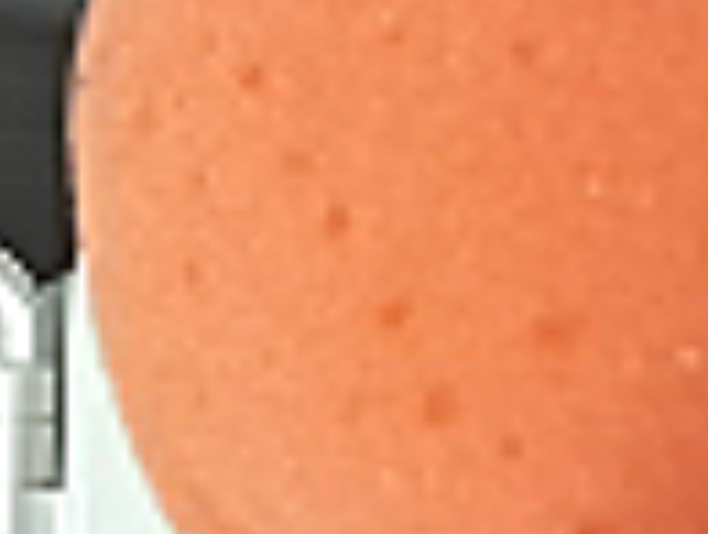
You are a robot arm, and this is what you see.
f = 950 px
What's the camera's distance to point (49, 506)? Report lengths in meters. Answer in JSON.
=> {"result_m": 0.315}
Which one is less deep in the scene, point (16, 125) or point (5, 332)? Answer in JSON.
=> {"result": "point (5, 332)"}
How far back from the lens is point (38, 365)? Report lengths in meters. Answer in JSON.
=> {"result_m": 0.322}
